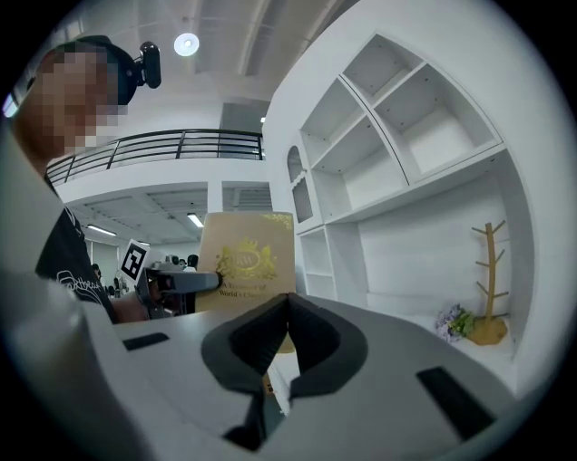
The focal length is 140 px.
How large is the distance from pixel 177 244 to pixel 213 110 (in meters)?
4.746

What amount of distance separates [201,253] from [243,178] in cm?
212.3

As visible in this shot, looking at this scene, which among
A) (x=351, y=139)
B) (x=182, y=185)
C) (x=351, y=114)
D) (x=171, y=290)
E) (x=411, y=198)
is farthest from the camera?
(x=182, y=185)

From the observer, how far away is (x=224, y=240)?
8.30 inches

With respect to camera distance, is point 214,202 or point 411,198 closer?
point 411,198

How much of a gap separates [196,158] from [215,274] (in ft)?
8.049

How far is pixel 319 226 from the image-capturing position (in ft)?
2.253

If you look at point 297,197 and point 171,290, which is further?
point 297,197

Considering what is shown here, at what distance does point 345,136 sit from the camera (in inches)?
18.66

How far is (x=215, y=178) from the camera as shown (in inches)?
74.02

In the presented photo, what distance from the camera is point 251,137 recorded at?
255.5cm

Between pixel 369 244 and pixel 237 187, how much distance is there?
216.4cm

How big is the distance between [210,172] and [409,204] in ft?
7.751

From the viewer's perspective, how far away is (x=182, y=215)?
3.038 m

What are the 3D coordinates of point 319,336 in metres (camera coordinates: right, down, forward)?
(0.019, 0.064, 0.070)

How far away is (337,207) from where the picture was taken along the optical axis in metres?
0.714

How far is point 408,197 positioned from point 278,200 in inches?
64.39

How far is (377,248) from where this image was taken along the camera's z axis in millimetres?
631

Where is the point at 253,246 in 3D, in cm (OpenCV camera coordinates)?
(-5.5, 2.6, 21.0)

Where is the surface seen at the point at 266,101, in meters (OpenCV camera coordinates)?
(-0.563, -3.238, 2.653)

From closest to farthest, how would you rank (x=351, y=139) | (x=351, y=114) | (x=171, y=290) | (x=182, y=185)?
(x=171, y=290) → (x=351, y=139) → (x=351, y=114) → (x=182, y=185)

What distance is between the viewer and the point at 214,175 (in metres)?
1.882
